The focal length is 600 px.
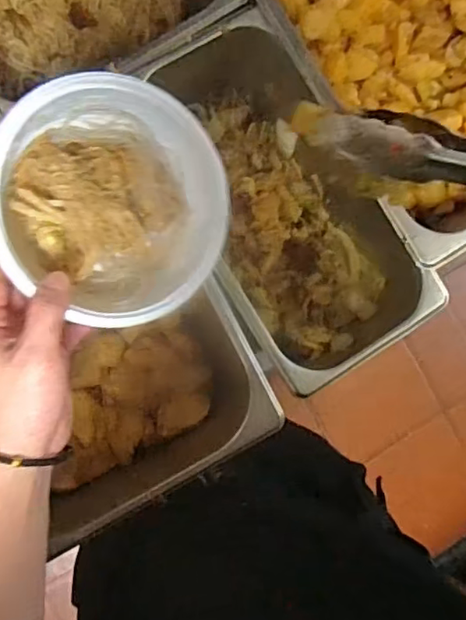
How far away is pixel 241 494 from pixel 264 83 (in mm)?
428

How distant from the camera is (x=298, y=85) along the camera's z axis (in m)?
0.63

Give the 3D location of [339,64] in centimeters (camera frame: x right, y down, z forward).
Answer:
(10.7, -25.2, 62.7)

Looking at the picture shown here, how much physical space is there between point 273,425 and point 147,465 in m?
0.14

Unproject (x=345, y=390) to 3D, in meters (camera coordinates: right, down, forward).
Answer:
(0.268, 0.197, 1.463)

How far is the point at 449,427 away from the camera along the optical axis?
1.50 m

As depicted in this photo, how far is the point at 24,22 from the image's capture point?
0.59 m

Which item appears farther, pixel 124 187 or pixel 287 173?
pixel 287 173

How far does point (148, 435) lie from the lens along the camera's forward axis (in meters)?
0.58

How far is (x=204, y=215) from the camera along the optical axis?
443 millimetres

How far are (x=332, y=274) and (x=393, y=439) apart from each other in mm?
972

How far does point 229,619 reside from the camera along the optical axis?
58.1cm

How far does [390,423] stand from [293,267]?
97.0cm

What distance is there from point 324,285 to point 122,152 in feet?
0.85

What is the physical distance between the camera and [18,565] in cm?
36.5

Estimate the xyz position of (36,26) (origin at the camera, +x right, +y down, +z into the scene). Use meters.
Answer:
(-0.197, -0.283, 0.590)

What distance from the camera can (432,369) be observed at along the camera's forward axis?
1.51 metres

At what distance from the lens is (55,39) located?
588 mm

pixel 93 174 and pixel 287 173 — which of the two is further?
pixel 287 173

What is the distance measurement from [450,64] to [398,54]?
2.85 inches

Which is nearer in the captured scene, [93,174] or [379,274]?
[93,174]
